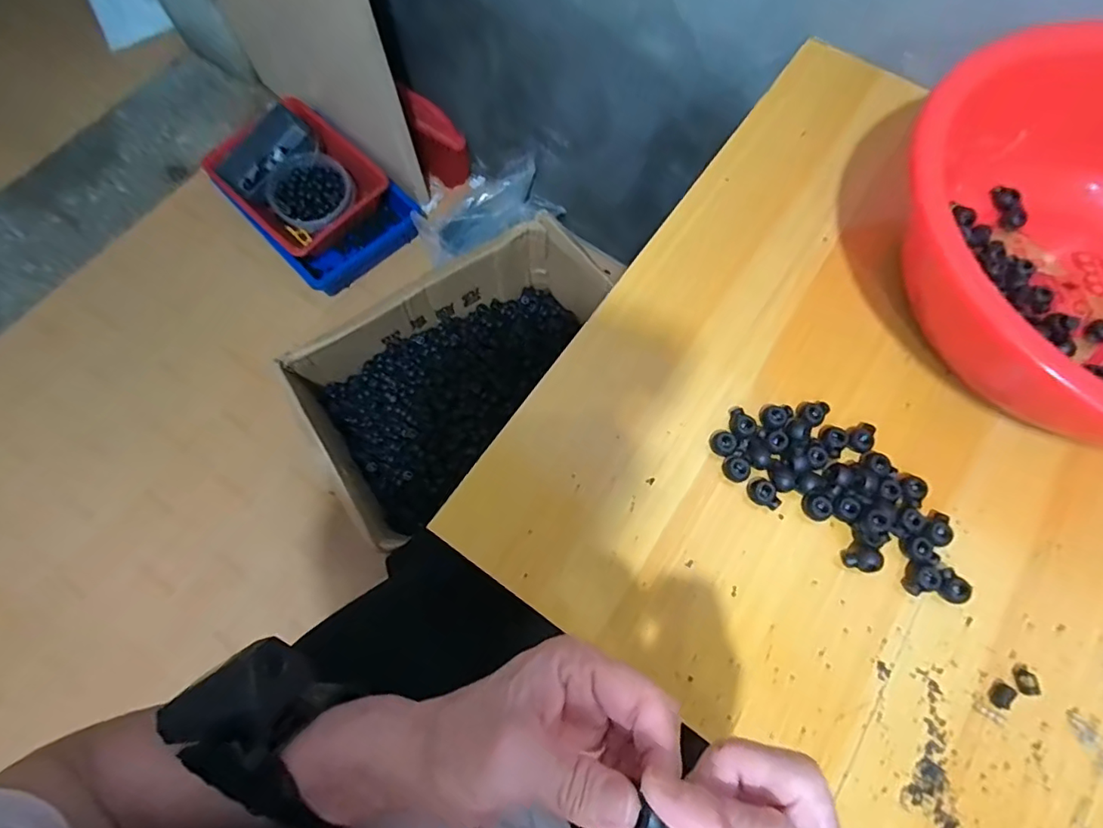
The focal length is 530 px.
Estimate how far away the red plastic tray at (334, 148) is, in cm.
99.4
